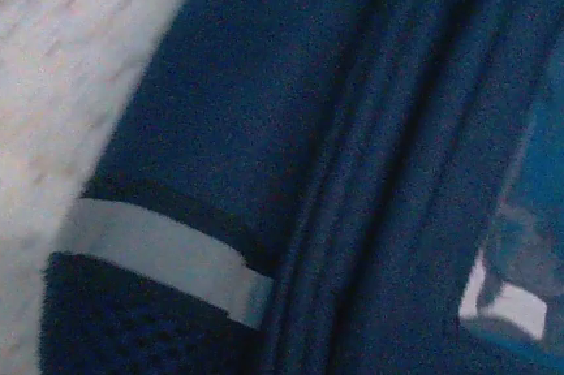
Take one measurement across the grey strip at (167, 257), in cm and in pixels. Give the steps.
Actual size ~ 1.2 cm
Opposite edges: (158, 282), (181, 224)
Size in pixels = sqrt((181 - 158)**2 + (282 - 224)**2) = 62 px
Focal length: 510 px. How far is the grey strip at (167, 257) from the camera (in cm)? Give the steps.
Distance from the camera = focal length * actual size / size in pixels = 510 * 1.2 / 62 = 9.9 cm
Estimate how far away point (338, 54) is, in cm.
12.2
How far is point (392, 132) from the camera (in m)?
0.132
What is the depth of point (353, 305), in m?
0.125
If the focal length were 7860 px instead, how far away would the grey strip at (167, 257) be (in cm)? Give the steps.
Distance from the camera = focal length * actual size / size in pixels = 7860 * 1.2 / 62 = 152.1 cm
